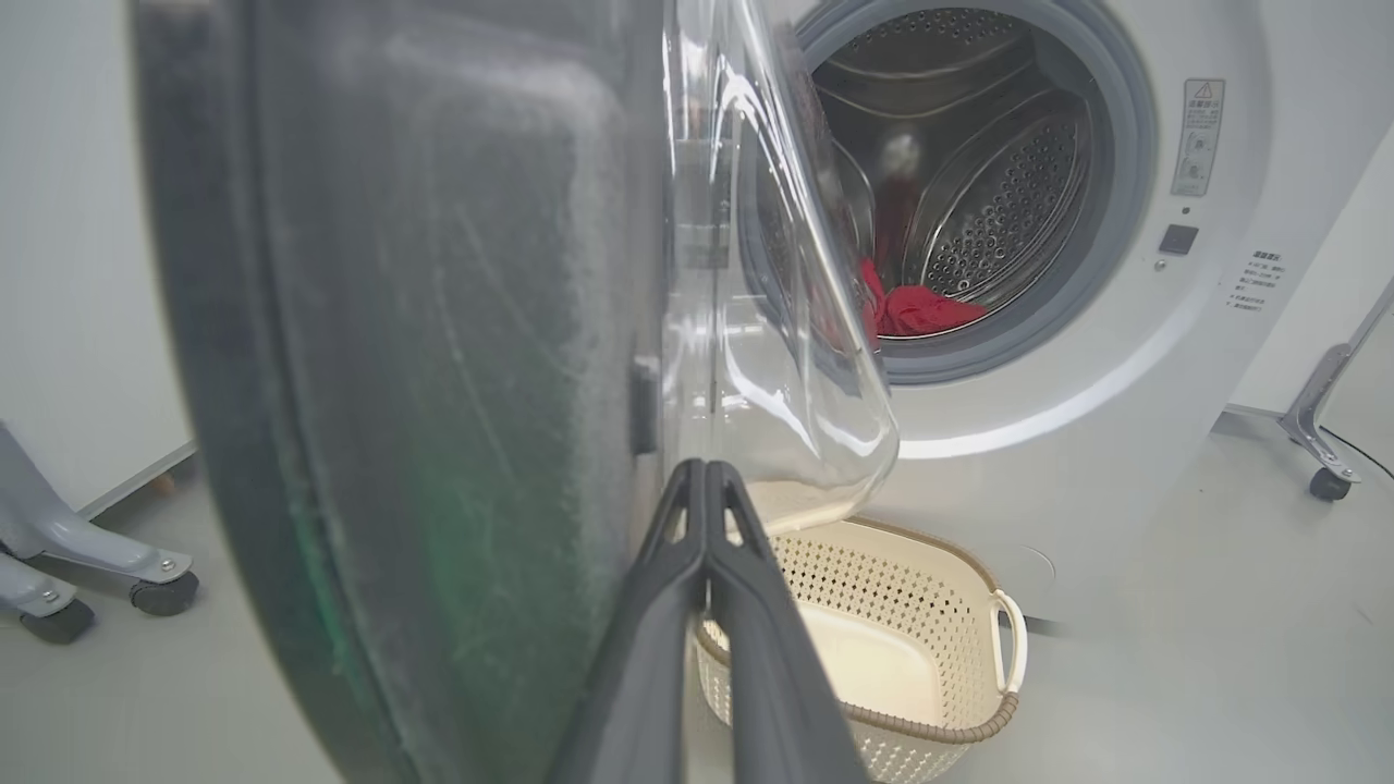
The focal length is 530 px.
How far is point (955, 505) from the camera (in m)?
0.522
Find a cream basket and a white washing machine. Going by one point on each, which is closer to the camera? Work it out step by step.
Cream basket: pixel (902, 600), depth ~ 54.1 cm
White washing machine: pixel (1105, 150), depth ~ 36.9 cm
Depths: 36.9 < 54.1
Answer: white washing machine
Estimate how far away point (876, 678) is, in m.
0.537
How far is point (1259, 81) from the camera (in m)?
0.305
